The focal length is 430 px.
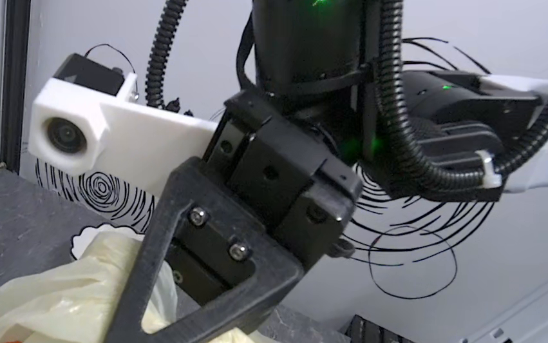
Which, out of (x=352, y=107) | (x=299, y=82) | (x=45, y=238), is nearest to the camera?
(x=299, y=82)

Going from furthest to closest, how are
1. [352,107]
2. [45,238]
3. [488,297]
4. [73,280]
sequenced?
[488,297]
[45,238]
[352,107]
[73,280]

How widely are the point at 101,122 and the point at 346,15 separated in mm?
114

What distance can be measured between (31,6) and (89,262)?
0.766 m

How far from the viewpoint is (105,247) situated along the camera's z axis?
0.164 metres

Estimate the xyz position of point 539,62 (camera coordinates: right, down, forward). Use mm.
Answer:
(312, -119, 625)

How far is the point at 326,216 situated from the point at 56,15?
2.493 feet

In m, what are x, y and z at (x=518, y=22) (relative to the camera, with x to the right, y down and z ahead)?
(0.284, -0.164, 0.620)

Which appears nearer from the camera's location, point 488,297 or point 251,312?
point 251,312

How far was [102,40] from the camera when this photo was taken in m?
0.735

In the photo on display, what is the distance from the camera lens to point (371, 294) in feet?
2.403

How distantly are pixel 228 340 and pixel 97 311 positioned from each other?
50 mm

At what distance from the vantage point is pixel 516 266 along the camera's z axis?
68.1 cm

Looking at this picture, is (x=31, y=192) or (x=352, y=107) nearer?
(x=352, y=107)

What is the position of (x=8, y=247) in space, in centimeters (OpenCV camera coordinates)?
(-39.8, 10.6, 57.3)

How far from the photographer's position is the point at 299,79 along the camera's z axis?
0.202 m

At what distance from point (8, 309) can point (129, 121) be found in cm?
9.4

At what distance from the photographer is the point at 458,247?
2.266 ft

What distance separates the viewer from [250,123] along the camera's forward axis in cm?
17.9

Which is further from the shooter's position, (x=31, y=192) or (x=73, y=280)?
(x=31, y=192)

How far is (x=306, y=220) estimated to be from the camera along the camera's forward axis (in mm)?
170

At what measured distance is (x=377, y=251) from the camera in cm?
71.5

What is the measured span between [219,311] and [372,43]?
0.125 meters
